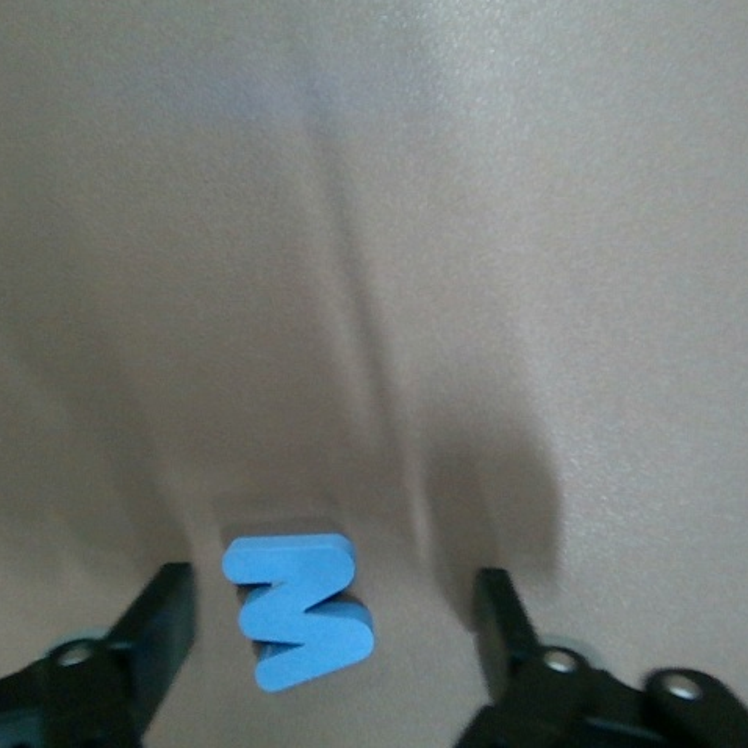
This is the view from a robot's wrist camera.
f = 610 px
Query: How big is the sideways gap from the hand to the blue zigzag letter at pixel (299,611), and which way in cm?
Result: left 0.7 centimeters
